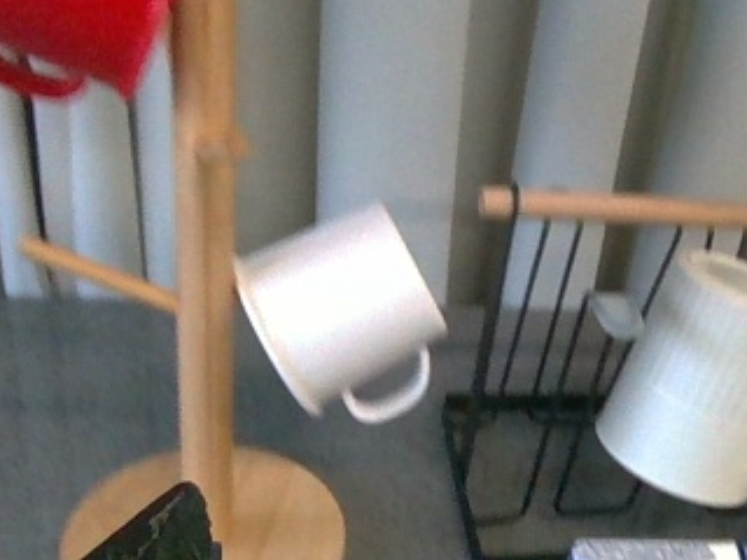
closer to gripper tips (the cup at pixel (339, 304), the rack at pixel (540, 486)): the cup
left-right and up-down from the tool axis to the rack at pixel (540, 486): right: 0.5 inches, down: 11.0 inches
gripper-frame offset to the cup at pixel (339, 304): left: 2.9 inches, down: 4.5 inches, forward: 9.5 inches
